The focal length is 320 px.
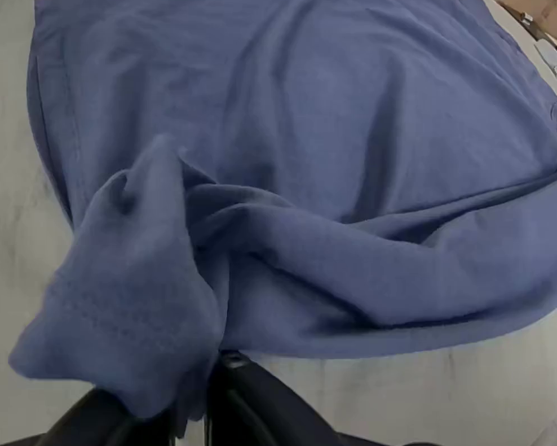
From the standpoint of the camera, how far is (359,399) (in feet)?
0.433

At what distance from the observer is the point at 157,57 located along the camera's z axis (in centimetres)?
17.8

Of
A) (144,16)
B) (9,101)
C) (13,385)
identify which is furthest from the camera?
(144,16)

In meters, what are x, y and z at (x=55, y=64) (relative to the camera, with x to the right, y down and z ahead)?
(-0.142, -0.108, 0.159)

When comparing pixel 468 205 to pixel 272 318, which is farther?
pixel 468 205

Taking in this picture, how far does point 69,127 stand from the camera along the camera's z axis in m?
0.144

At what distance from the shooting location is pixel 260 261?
0.150m

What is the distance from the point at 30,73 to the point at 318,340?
23.7 cm

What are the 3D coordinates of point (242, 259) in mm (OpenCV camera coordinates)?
(-17, 17, 149)

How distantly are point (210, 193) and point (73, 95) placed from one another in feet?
0.356

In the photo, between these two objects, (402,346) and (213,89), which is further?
(213,89)

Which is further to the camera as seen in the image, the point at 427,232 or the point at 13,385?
the point at 427,232

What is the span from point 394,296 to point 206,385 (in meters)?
0.105

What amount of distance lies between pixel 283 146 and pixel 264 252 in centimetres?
6.1

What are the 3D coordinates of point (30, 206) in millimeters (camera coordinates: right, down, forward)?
(-119, -7, 123)

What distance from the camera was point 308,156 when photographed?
0.575ft

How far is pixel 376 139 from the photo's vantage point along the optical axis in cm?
19.7

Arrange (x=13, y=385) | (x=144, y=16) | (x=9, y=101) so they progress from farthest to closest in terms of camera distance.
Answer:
(x=144, y=16), (x=9, y=101), (x=13, y=385)

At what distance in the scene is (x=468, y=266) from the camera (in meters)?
0.173

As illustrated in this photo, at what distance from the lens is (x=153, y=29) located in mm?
188

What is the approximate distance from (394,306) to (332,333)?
3.5 centimetres

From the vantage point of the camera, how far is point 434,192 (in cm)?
19.2

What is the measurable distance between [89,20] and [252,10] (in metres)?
0.131
